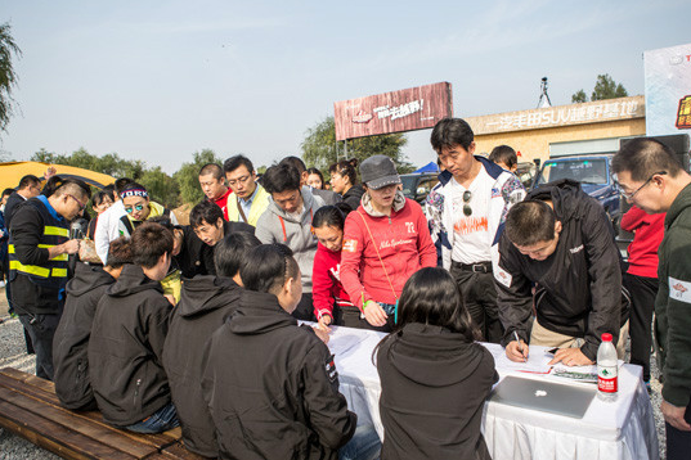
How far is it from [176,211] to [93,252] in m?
21.5

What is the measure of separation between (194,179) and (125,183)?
96.8 ft

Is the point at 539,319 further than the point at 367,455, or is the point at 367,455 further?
the point at 539,319

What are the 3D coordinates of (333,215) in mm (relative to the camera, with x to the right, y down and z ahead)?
(-76, -99, 3070)

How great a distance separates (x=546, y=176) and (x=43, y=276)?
9401 millimetres

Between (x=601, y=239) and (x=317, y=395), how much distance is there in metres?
1.49

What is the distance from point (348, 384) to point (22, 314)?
3.10 meters

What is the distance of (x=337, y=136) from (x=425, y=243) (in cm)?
2004

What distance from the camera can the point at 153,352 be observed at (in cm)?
250

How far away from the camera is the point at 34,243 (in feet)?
12.6

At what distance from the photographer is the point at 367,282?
118 inches

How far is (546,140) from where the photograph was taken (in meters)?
20.6

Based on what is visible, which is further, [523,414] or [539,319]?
[539,319]

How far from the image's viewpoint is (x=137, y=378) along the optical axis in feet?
8.09

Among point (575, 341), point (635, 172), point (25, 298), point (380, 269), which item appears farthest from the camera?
point (25, 298)

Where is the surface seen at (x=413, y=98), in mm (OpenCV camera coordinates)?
(2970, -5740, 19900)

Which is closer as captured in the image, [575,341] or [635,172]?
[635,172]

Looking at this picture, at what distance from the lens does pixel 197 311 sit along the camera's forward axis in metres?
2.15

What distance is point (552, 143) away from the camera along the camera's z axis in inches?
804

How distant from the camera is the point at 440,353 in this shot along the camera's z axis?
64.3 inches

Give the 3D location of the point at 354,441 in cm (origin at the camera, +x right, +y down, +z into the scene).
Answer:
(4, 98, 215)

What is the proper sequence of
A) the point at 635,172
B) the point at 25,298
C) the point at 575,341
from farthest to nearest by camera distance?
the point at 25,298 > the point at 575,341 > the point at 635,172

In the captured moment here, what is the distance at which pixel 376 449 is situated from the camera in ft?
7.26
